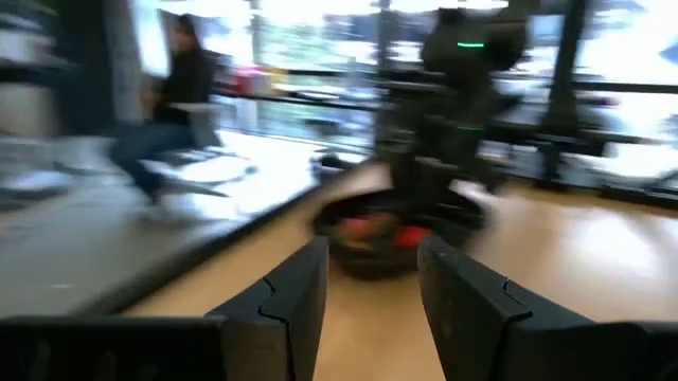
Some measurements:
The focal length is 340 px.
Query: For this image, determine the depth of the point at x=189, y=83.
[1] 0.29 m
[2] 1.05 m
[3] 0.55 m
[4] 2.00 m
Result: [4]
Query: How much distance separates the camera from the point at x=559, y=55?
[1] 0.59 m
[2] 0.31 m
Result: [1]
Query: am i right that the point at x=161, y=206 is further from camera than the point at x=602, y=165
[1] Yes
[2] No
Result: [1]
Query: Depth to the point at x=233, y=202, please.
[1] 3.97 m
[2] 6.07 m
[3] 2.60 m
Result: [3]
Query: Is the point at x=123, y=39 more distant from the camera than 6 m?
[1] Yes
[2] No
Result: [2]
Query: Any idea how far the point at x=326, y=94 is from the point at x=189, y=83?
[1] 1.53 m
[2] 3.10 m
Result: [1]
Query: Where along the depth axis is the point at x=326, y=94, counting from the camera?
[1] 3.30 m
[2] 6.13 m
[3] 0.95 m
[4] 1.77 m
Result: [1]
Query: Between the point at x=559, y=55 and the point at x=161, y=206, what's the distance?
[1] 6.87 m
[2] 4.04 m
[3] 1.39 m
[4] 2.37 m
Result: [4]
